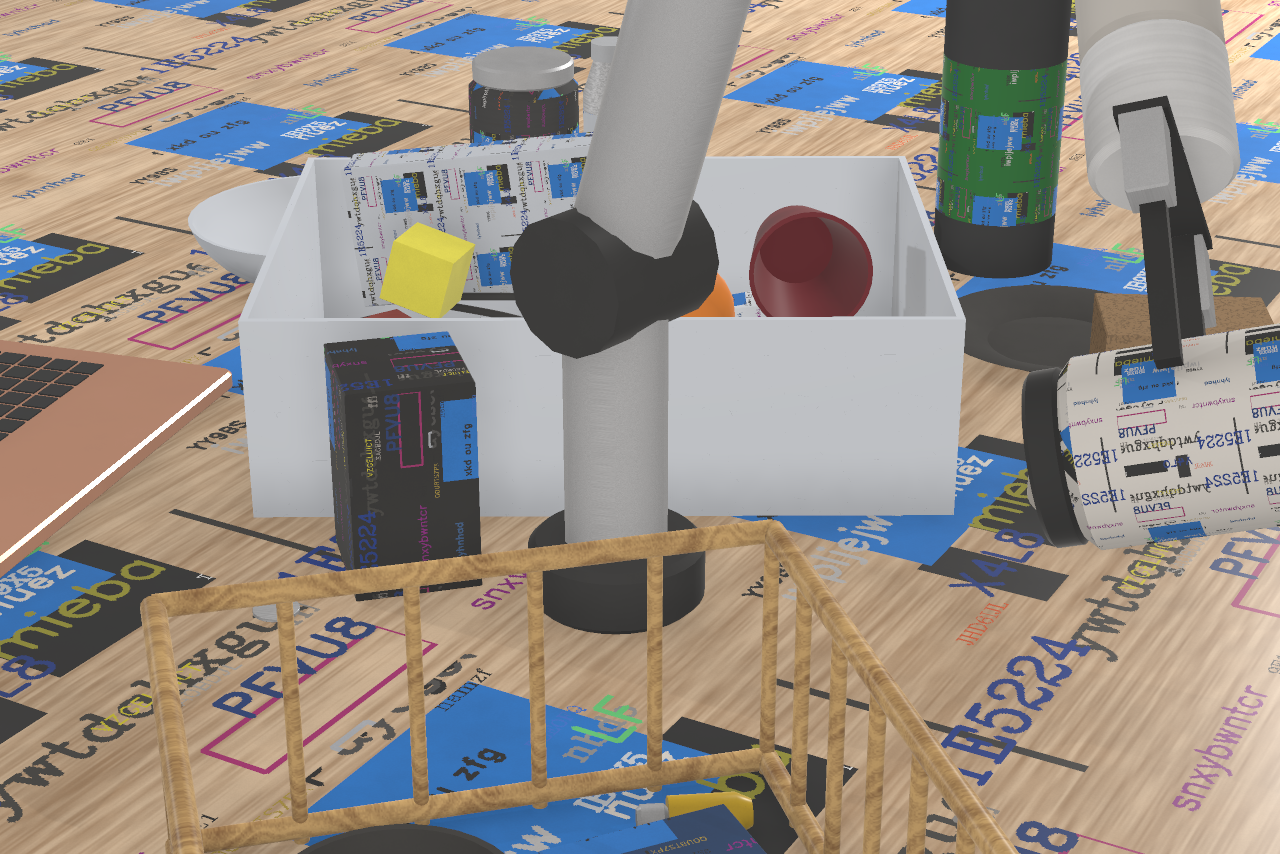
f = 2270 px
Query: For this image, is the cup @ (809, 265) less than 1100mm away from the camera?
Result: Nope
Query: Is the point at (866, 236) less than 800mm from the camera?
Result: Nope
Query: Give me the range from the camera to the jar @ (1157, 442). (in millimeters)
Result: ~901mm
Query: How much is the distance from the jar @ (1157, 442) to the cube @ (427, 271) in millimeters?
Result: ~609mm
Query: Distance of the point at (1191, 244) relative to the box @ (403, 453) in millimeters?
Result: ~412mm
